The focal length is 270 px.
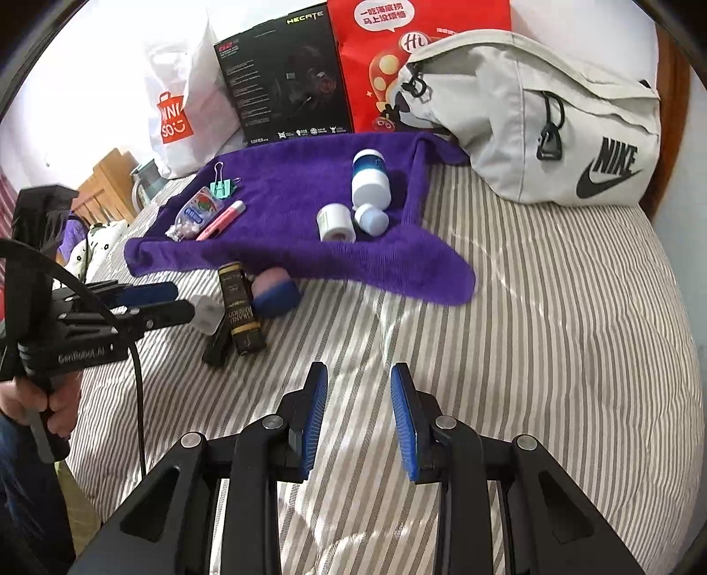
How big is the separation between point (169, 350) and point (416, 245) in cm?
23.0

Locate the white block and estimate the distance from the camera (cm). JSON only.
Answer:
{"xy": [207, 315], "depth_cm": 19.7}

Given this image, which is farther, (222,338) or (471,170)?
(471,170)

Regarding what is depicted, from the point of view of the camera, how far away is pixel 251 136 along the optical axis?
407 mm

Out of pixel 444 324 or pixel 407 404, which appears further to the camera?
pixel 444 324

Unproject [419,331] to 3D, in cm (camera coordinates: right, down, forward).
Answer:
(4.1, 2.1, 17.9)

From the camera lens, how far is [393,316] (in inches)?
7.43

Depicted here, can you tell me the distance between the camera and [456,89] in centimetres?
19.5

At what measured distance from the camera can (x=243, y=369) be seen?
0.183m

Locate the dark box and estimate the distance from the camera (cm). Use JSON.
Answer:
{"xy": [238, 310], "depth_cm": 19.2}

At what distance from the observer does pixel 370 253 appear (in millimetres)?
178

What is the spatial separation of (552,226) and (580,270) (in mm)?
59

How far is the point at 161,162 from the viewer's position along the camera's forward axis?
16.22 inches

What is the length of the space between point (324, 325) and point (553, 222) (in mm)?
248

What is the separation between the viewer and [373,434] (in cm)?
14.5

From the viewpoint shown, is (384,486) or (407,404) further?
(384,486)

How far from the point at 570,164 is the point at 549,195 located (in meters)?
0.042

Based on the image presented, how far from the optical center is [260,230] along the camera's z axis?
265mm

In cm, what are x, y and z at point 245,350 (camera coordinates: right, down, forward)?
(-8.1, 3.5, 18.0)
